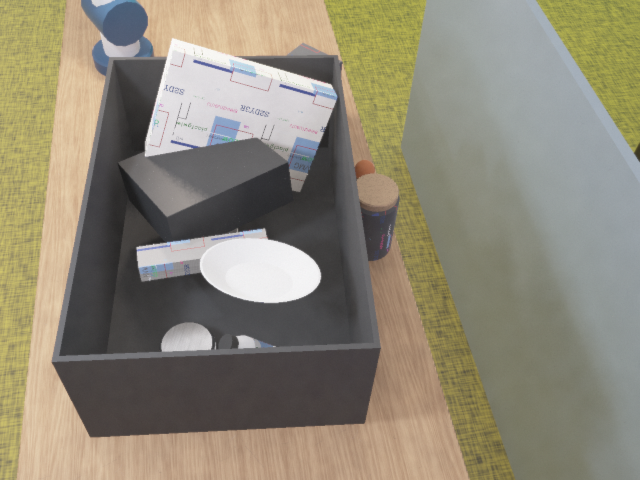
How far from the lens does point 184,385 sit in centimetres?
91.0

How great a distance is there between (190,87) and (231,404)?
50.1 centimetres

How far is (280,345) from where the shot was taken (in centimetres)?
111.7

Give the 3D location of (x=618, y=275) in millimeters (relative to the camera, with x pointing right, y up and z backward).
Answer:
(479, -57, -1123)

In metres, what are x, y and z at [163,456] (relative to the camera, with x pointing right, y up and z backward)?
(-0.223, -0.309, -0.998)

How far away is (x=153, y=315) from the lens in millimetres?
1143

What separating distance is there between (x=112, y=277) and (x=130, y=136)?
1.073 ft

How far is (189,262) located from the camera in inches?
41.27

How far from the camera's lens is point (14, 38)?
2.64 m

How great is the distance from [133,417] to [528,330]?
34.32 inches

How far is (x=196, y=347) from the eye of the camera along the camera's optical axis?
1.07 m

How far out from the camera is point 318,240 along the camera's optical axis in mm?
1257

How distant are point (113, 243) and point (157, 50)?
611 millimetres

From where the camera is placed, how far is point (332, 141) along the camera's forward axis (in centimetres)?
131.8

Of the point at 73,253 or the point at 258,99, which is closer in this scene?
the point at 73,253

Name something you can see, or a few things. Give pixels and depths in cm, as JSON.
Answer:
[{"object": "box", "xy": [238, 107], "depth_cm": 115.2}]

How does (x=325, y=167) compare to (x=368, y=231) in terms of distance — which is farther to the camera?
(x=325, y=167)
